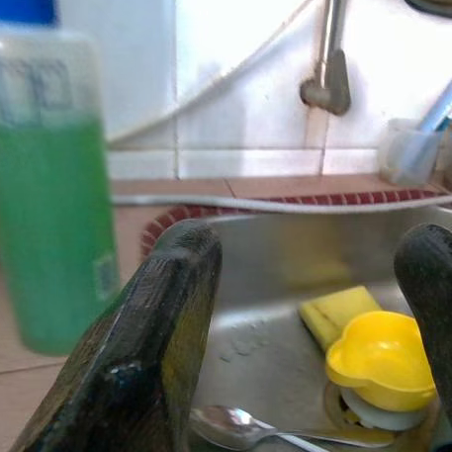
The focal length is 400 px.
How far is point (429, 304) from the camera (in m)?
0.087
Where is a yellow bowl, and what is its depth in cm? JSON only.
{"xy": [378, 358], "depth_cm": 40.3}
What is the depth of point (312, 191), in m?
0.482
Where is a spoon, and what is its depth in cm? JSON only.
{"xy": [224, 426], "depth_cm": 36.0}
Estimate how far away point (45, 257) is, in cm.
19.3
